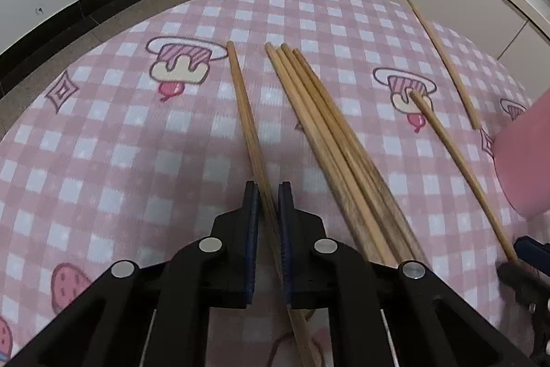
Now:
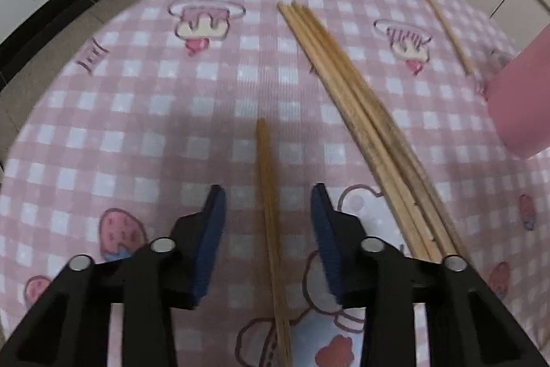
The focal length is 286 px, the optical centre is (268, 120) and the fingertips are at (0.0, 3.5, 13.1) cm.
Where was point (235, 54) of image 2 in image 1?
[211, 103]
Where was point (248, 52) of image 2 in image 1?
[226, 101]
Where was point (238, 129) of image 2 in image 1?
[205, 194]
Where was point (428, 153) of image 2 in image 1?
[426, 223]
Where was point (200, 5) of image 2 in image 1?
[181, 43]
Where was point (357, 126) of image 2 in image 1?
[344, 195]
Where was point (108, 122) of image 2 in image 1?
[68, 168]
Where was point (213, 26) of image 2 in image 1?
[191, 68]
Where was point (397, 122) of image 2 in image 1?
[393, 189]
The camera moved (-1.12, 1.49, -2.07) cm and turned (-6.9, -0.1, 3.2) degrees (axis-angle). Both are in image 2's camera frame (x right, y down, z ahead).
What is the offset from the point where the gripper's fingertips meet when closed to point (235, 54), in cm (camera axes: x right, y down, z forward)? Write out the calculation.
In image 1: (211, 103)
Lens distortion: small
With the camera's turn undone = (211, 103) rotated by (6.9, 0.1, -3.2) degrees = (209, 71)
Shift in x = 209 - 235 = -26 px
Pixels from centre = 209 - 268 = -59 px
Depth = (focal length * move right - pixels from centre * move ahead) / shift = (286 * (-1.12) - (-59) * (-2.07)) / (-26) = (-320.32 - 122.13) / (-26) = -442.45 / (-26) = 17.0 cm
Right of the camera = (x - centre x) * depth / focal length = (235 - 268) * 17.0 / 286 = -2.0 cm
Down from the camera = (y - centre y) * depth / focal length = (54 - 120) * 17.0 / 286 = -3.9 cm
From the fingertips = (right, down, depth) - fingertips = (-2.0, -3.9, 17.0) - (0.0, 3.5, 13.1) = (-2.0, -7.4, 3.9) cm
Would closing now pinch that exact spot? no
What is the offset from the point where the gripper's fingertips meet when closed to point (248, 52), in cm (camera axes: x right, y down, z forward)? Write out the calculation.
In image 1: (226, 101)
Lens distortion: small
With the camera's turn undone = (226, 101) rotated by (6.9, 0.1, -3.2) degrees = (224, 68)
Shift in x = 224 - 248 = -24 px
Pixels from centre = 224 - 268 = -44 px
Depth = (focal length * move right - pixels from centre * move ahead) / shift = (286 * (-1.12) - (-44) * (-2.07)) / (-24) = (-320.32 - 91.08) / (-24) = -411.4 / (-24) = 17.1 cm
Right of the camera = (x - centre x) * depth / focal length = (248 - 268) * 17.1 / 286 = -1.2 cm
Down from the camera = (y - centre y) * depth / focal length = (52 - 120) * 17.1 / 286 = -4.1 cm
From the fingertips = (right, down, depth) - fingertips = (-1.2, -4.1, 17.1) - (0.0, 3.5, 13.1) = (-1.2, -7.6, 4.0) cm
Would closing now pinch that exact spot? no
